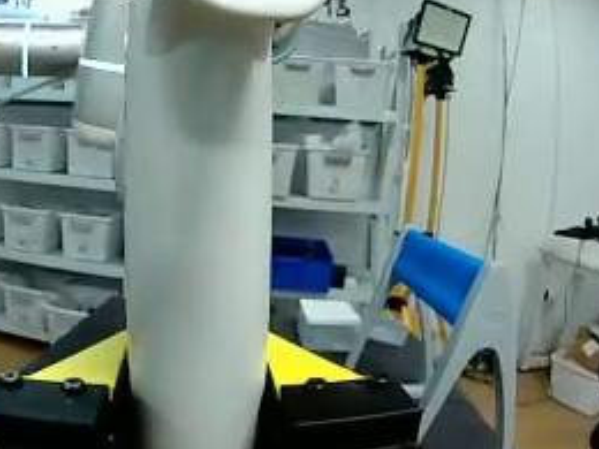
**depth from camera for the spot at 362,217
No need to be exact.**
~2.76 m.

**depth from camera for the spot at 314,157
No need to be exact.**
~2.15 m.

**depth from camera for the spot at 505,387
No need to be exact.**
~0.43 m.

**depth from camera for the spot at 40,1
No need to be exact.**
~2.50 m.

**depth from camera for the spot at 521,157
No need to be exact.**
~2.82 m.

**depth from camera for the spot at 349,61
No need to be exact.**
~2.17 m.

